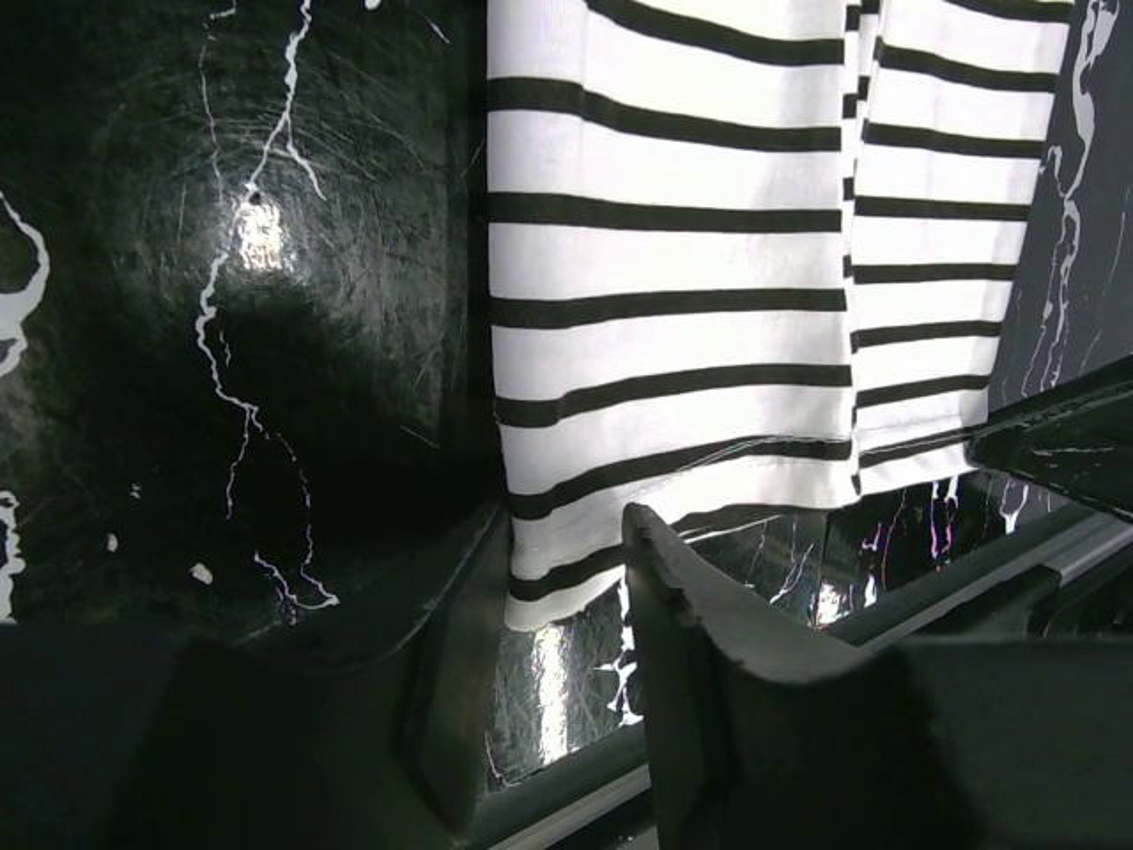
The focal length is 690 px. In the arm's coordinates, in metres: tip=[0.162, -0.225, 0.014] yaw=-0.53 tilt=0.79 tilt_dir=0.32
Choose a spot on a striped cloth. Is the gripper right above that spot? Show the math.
Striped cloth: pixel (762, 202)
Going straight down, the gripper lands at: (554, 516)
Offset right in the image ≈ 0.061 m
Offset up in the image ≈ 0.067 m
Image right, in the arm's axes = (cos(yaw), sin(yaw)) = (cos(-0.53), sin(-0.53)) = (0.863, -0.506)
Image up, in the arm's axes = (-sin(yaw), cos(yaw)) = (0.506, 0.863)
Move = offset right * image right + offset up * image up = 0.061 * (0.863, -0.506) + 0.067 * (0.506, 0.863) = (0.087, 0.027) m
Target = tip + move = (0.162, -0.225) + (0.087, 0.027) = (0.249, -0.198) m
Distance to move = sqrt(0.087^2 + 0.027^2) = 0.091 m
Lined up (within 0.02 m)? 0.091 >= 0.02, so no
